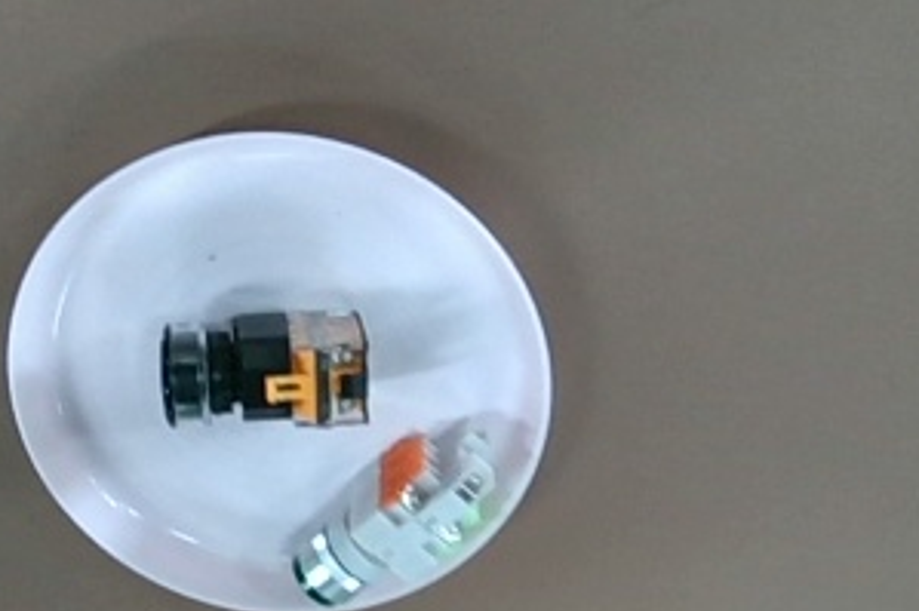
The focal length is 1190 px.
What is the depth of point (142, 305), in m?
0.411
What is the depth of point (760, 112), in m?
0.367
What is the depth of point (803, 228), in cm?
38.3
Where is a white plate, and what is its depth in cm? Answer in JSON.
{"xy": [232, 222], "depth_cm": 39.3}
